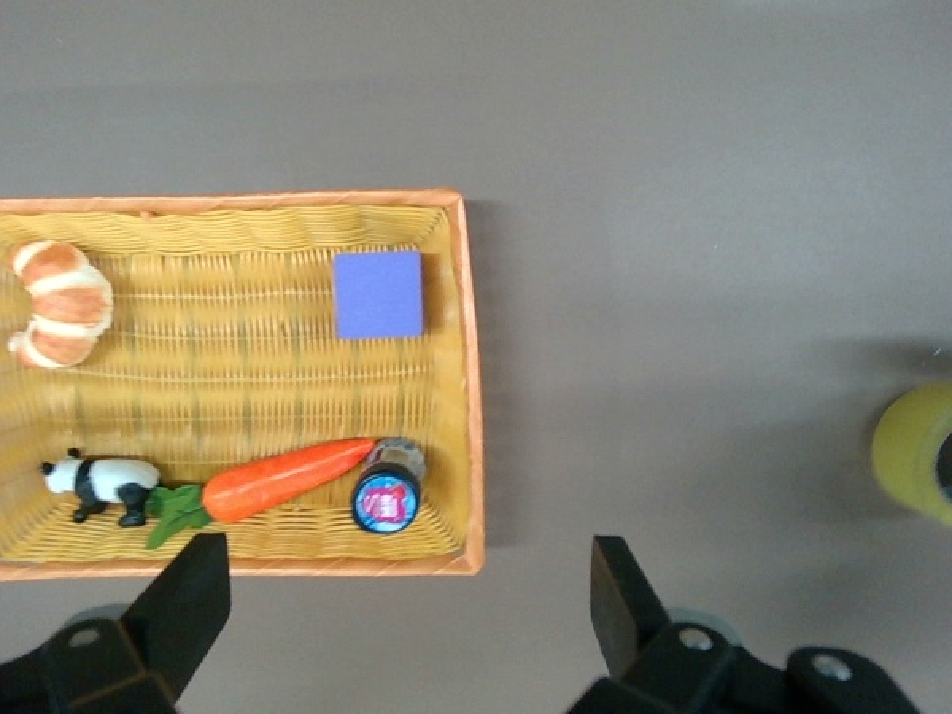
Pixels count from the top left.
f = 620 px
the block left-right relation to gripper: Left
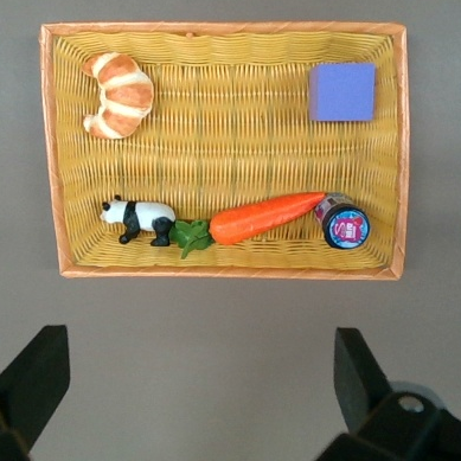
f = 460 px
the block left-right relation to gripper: Right
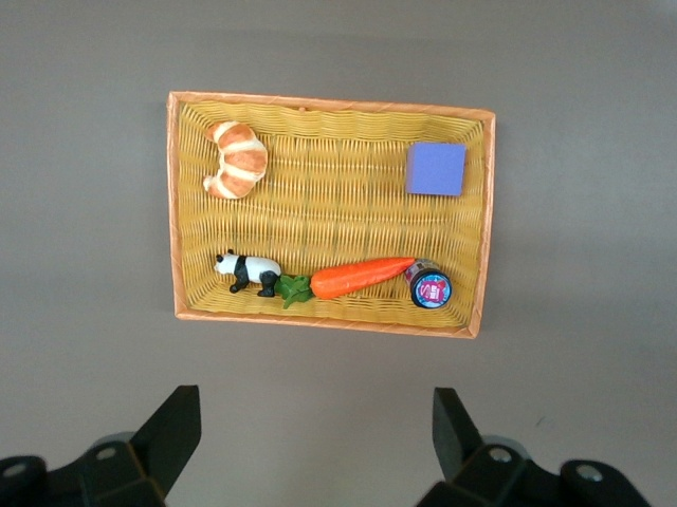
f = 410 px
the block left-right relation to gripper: Right
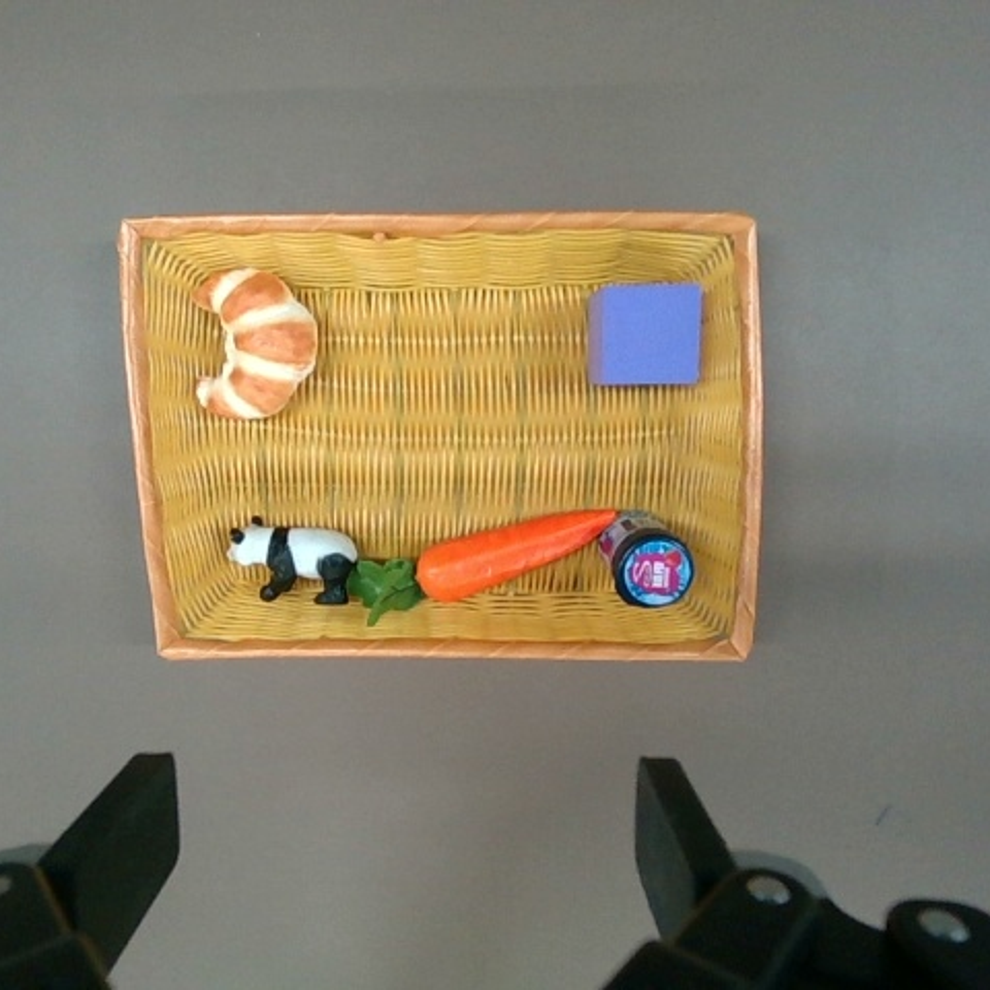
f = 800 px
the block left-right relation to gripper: Right
